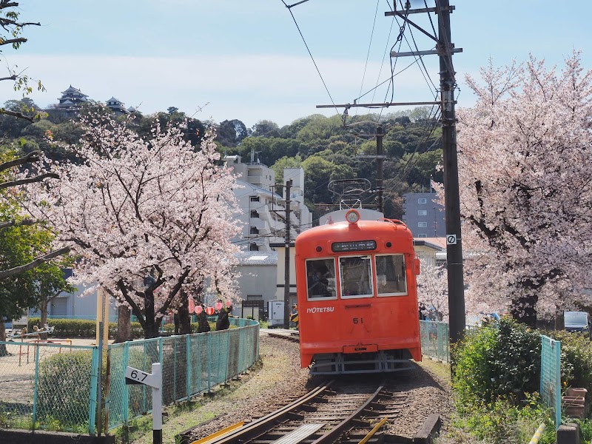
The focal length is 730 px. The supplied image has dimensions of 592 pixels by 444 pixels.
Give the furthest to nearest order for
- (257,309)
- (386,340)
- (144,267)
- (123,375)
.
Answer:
(257,309), (144,267), (386,340), (123,375)

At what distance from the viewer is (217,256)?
20375 millimetres

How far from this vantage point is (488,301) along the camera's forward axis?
21562 millimetres

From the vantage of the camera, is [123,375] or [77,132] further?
[77,132]

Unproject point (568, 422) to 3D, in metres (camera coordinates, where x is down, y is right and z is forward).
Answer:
(2.40, 3.26, 8.68)

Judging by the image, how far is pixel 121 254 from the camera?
57.7 feet

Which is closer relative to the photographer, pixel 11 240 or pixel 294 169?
pixel 11 240

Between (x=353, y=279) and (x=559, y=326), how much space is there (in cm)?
1752

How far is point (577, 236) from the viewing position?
1945 centimetres

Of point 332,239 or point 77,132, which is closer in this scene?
point 332,239

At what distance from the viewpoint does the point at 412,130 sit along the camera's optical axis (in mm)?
65500

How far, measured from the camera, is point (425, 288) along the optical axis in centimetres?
3944

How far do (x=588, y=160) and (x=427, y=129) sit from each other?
4.79m

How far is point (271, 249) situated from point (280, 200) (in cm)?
727

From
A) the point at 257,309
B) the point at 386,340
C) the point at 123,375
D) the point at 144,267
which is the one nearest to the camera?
the point at 123,375

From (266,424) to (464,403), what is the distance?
136 inches

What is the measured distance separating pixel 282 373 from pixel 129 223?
18.1 feet

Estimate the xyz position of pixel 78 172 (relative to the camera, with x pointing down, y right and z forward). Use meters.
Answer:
(-1.30, -5.76, 19.20)

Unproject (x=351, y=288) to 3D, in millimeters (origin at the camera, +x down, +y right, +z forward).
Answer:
(1324, 1102, 14531)

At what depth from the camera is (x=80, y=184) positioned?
728 inches

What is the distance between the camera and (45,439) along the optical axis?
1020 cm

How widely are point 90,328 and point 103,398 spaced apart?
31.8 metres

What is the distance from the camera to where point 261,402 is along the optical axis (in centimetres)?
1285
